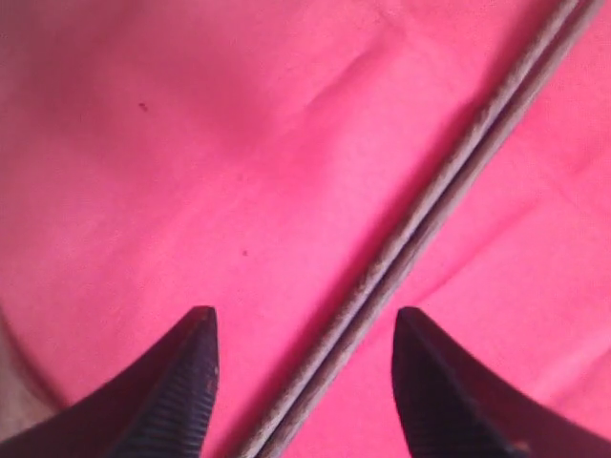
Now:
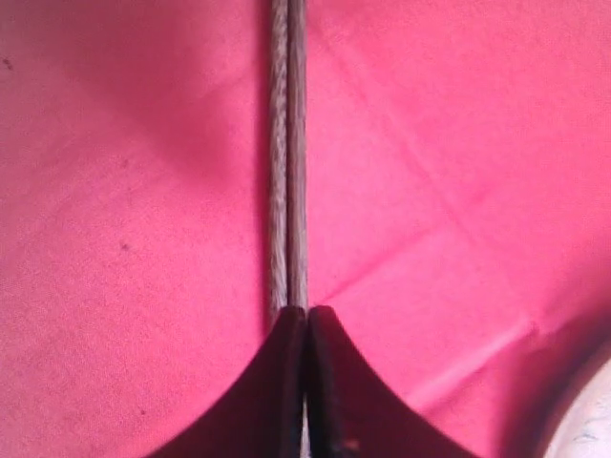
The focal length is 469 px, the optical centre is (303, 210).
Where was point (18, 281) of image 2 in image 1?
[159, 290]
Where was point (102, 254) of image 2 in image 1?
[226, 260]
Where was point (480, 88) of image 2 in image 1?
[564, 62]
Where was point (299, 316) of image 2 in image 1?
on the gripper
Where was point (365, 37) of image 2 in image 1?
[442, 34]
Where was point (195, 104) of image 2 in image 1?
[294, 117]
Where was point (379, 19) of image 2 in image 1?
[453, 16]
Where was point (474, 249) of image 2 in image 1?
[585, 222]
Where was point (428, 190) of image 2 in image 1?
[526, 167]
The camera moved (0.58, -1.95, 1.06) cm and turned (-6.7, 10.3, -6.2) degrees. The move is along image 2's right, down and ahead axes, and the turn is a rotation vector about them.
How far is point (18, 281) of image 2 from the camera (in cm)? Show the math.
Same point in image 1: (159, 290)
Lens distortion: small
Without the rotation = (159, 290) rotated by (6.7, -10.3, 6.2) degrees = (57, 217)
Shift in y = 217 - 281 = -64 px
Pixels from centre = 217 - 210 = 7 px
Depth = (focal length × move down - pixels from centre × move ahead) / shift = (469 × (-1.95) - 7 × 1.06) / (-64) = (-914.55 - 7.42) / (-64) = -921.97 / (-64) = 14.4 cm
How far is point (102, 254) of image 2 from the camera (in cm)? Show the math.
Same point in image 1: (226, 260)
Lens distortion: small
Without the rotation = (226, 260) rotated by (6.7, -10.3, 6.2) degrees = (134, 192)
Shift in y = 192 - 254 = -62 px
Pixels from centre = 192 - 210 = -18 px
Depth = (focal length × move down - pixels from centre × move ahead) / shift = (469 × (-1.95) - (-18) × 1.06) / (-62) = (-914.55 - (-19.08)) / (-62) = -895.47 / (-62) = 14.4 cm
